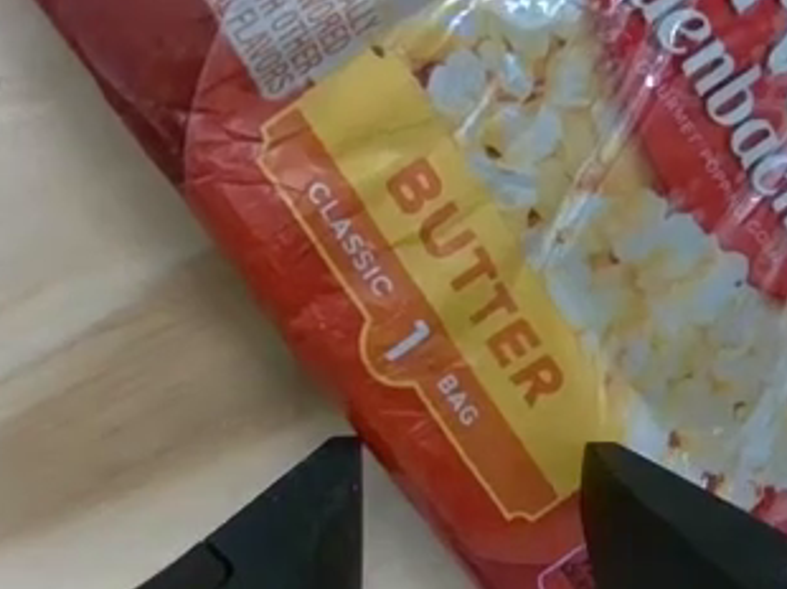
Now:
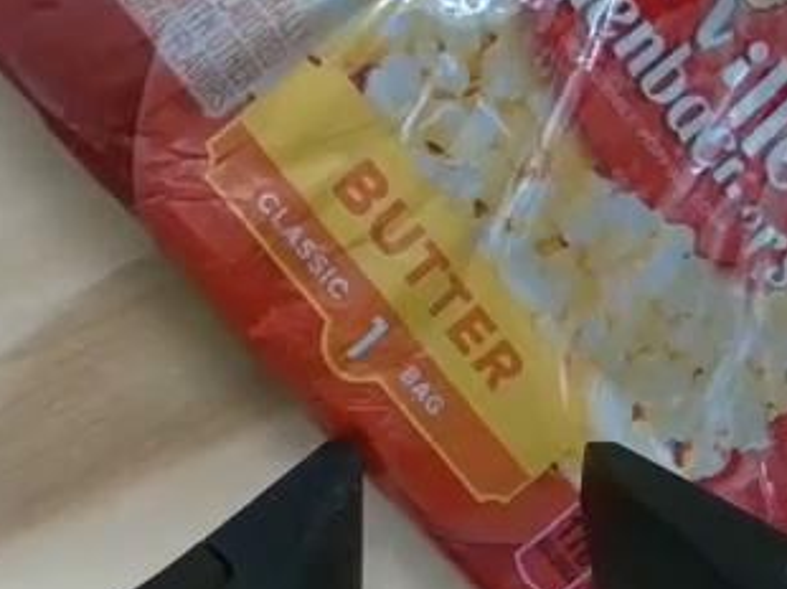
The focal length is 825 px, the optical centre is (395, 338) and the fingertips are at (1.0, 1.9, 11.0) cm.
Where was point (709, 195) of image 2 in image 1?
[766, 224]
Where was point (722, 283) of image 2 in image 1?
[772, 315]
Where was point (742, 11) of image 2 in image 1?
out of view
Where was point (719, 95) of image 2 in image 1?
[786, 122]
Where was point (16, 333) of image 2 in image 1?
[97, 313]
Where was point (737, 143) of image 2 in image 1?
out of view
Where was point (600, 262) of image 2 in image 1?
[650, 283]
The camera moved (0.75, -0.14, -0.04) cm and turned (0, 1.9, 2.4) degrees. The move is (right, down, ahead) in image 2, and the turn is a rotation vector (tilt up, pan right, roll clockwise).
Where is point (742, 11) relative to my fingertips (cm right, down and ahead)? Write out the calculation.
Same point in image 1: out of view, so can't triangulate
Estimated depth ≈ 12.1 cm
Right of the camera = (x − centre x) × depth / focal length = (742 − 395) × 12.1 / 825 = 5.1 cm
Down from the camera = (y − centre y) × depth / focal length = (11 − 338) × 12.1 / 825 = -4.8 cm
From the fingertips = (right, down, depth) − fingertips = (5.1, -4.8, 12.1) − (1.0, 1.9, 11.0) = (4.1, -6.7, 1.1) cm
Between the fingers? no
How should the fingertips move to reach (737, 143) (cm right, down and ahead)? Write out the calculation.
Same point in image 1: out of view, so can't triangulate
Estimated depth ≈ 12.3 cm
Right of the camera = (x − centre x) × depth / focal length = (737 − 395) × 12.3 / 825 = 5.1 cm
Down from the camera = (y − centre y) × depth / focal length = (143 − 338) × 12.3 / 825 = -2.9 cm
From the fingertips = (right, down, depth) − fingertips = (5.1, -2.9, 12.3) − (1.0, 1.9, 11.0) = (4.1, -4.8, 1.3) cm
Between the fingers? no
